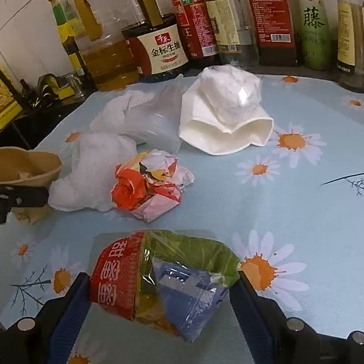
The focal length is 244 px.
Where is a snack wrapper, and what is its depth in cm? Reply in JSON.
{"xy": [162, 278], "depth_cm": 10.1}
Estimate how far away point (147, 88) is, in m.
0.379
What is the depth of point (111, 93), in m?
0.420
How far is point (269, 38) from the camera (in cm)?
27.0
